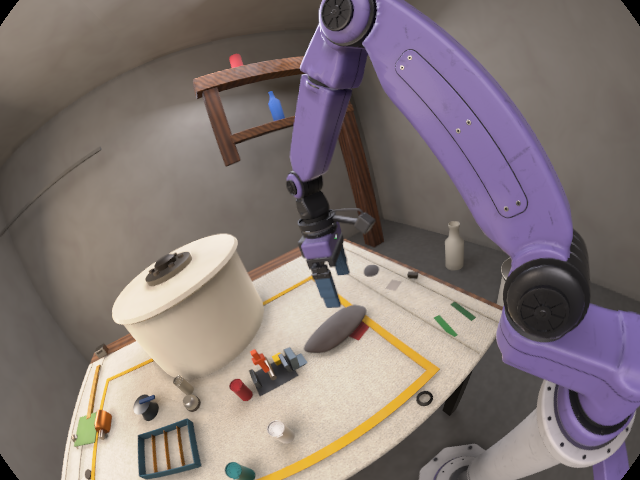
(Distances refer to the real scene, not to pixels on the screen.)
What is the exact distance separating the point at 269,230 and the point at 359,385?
210.8 centimetres

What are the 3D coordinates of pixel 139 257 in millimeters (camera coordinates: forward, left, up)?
(1797, 1774, -172)

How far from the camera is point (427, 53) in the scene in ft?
0.373

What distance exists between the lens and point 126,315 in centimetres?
46.1

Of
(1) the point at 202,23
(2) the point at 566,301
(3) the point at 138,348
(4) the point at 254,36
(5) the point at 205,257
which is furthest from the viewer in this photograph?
(4) the point at 254,36

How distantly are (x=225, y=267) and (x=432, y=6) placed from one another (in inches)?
93.29

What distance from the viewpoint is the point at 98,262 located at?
1563mm

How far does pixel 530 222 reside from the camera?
0.114 metres

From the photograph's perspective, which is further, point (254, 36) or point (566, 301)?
point (254, 36)

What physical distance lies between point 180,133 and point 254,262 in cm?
153.1

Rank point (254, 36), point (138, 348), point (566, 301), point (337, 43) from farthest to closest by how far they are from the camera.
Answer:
point (254, 36) > point (138, 348) > point (337, 43) > point (566, 301)

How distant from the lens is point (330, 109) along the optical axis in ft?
0.773

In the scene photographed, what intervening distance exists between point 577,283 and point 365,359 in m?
0.501

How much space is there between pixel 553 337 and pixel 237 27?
275.0 cm

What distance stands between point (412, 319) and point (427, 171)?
6.572 feet

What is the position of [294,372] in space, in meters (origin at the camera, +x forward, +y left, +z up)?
(0.525, 0.065, -0.339)

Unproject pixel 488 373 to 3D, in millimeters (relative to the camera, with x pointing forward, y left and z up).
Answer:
(887, -925, -733)

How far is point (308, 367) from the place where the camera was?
0.530 meters

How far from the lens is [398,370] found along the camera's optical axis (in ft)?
1.471

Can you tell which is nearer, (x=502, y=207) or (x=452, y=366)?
(x=502, y=207)

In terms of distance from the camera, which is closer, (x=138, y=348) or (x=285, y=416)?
(x=285, y=416)

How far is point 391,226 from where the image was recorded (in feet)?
9.394

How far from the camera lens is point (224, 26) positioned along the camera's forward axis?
1.385 m
